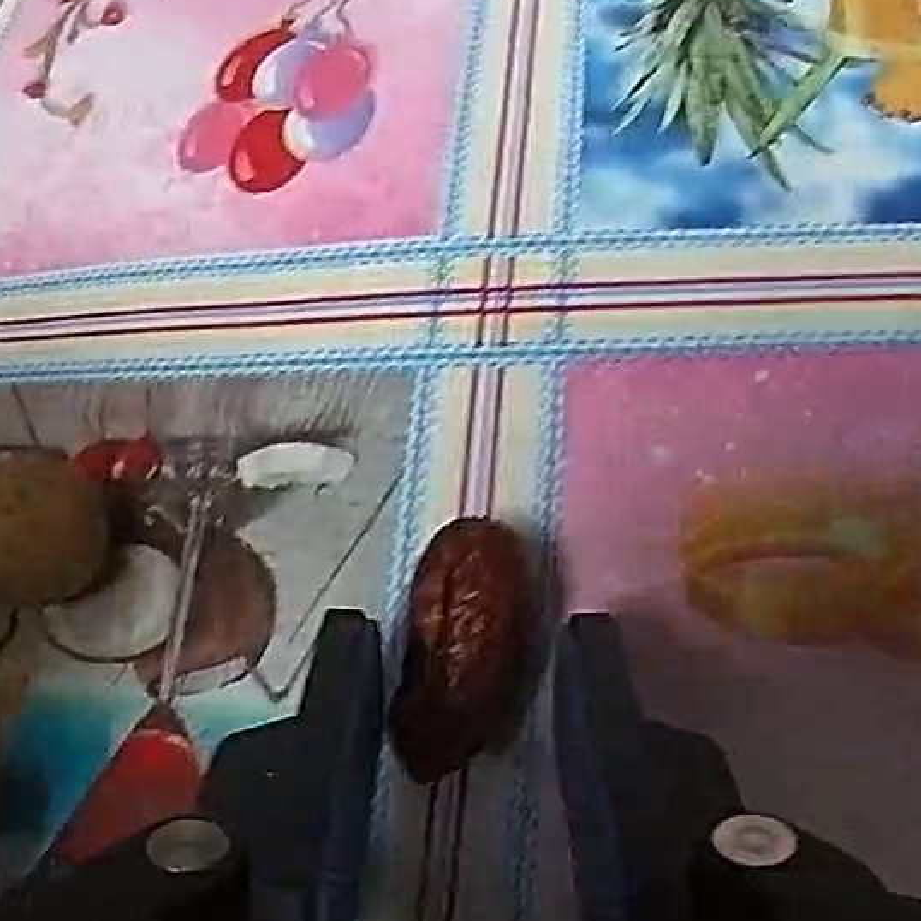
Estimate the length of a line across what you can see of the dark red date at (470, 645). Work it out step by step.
True size ≈ 3.3 cm
Endpoints: (451, 776), (490, 517)
Size in the image = √((490 − 451)² + (776 − 517)²) = 262 px
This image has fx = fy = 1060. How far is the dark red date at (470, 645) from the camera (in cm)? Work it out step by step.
Distance = focal length × true size / size in the image = 1060 × 3.3 / 262 = 13.4 cm
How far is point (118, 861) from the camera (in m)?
0.076
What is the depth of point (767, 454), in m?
0.138
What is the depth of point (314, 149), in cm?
18.7
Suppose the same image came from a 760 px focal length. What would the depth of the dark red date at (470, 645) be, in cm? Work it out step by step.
Distance = focal length × true size / size in the image = 760 × 3.3 / 262 = 9.6 cm
